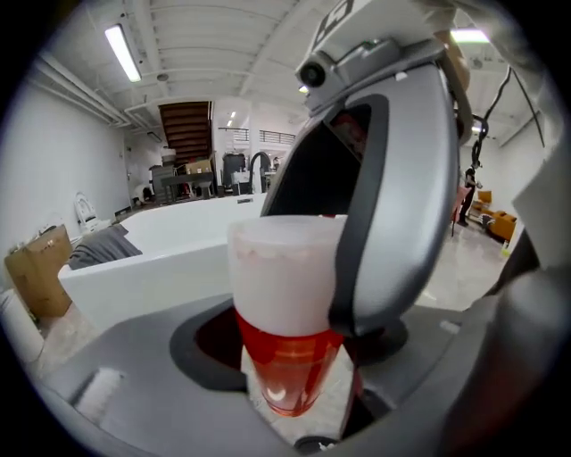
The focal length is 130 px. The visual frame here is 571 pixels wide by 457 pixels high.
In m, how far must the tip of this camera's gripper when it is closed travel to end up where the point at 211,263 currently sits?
0.213

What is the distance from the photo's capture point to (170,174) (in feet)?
7.240

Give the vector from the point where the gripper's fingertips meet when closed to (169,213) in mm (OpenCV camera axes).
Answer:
(-731, -132, 552)

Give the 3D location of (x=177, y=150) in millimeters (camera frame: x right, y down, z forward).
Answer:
(-3439, -2386, 3144)

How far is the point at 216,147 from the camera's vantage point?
2890 mm

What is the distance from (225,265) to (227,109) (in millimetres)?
4528

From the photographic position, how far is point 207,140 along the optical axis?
3.351 m

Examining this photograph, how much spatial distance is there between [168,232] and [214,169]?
2.905 metres

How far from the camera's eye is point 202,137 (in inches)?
125.88

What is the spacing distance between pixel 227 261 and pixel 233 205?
659 millimetres

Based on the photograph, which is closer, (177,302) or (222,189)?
(177,302)

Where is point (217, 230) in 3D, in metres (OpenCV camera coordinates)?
(-0.455, 0.027, 0.802)

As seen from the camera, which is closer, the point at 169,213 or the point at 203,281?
the point at 203,281

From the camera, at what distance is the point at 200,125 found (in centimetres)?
281.9

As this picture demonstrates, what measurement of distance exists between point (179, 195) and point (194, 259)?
3316mm

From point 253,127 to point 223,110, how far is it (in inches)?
51.21

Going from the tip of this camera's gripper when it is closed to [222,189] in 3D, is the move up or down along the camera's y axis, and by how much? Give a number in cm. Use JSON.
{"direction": "up", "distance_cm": 29.6}

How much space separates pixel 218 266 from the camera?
25.4 cm

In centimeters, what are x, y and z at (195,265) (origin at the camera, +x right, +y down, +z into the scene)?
(-18.2, 7.7, 22.9)

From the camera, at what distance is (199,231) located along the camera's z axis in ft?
2.467

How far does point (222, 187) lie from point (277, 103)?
360.4cm

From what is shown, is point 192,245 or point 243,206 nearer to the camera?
point 192,245

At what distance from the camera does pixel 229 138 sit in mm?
3300

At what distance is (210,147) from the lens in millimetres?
3497
